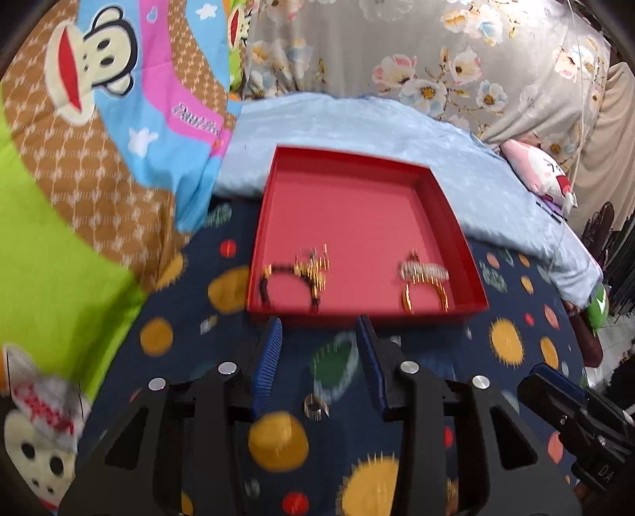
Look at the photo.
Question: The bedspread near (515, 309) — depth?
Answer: approximately 0.270 m

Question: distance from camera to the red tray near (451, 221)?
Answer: approximately 0.287 m

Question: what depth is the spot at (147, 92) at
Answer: approximately 0.278 m

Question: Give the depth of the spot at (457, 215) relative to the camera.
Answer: approximately 0.362 m

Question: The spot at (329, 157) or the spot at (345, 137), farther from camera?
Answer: the spot at (345, 137)

